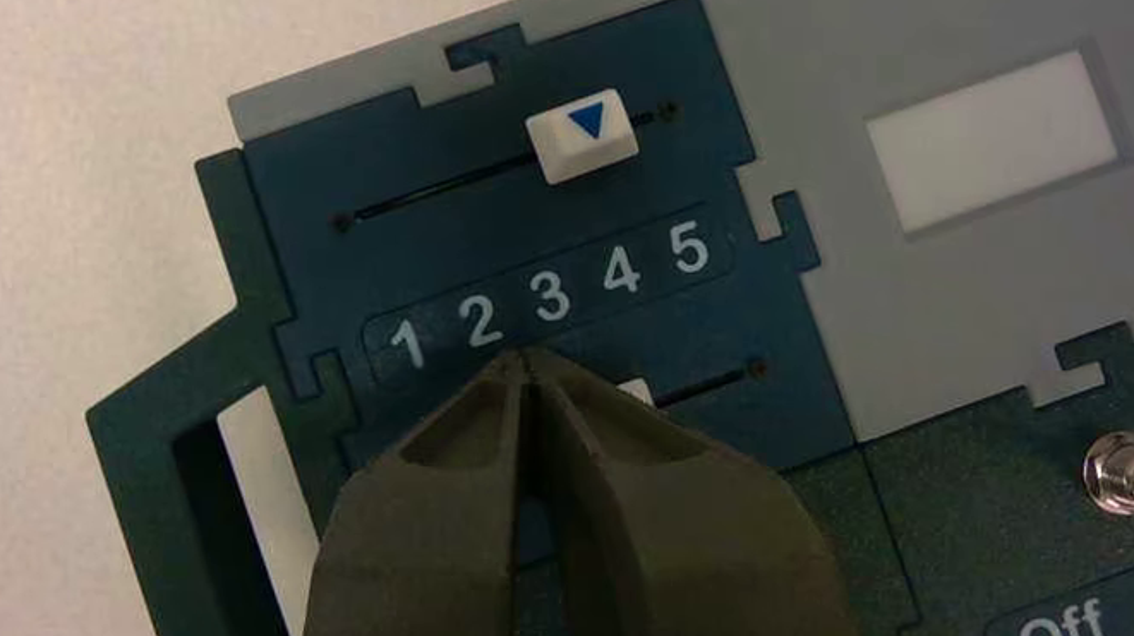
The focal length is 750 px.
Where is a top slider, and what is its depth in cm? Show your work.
Pixel: (582, 136)
Opposite edges: (535, 153), (629, 119)
Span in the image = √((629 - 535)² + (153 - 119)²) = 100 px
Real span ≈ 1.8 cm
Distance = focal length × real span / span in the image = 750 × 1.8 / 100 = 13.5 cm
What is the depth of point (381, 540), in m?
0.073
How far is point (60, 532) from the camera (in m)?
0.234
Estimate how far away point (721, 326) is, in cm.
15.1
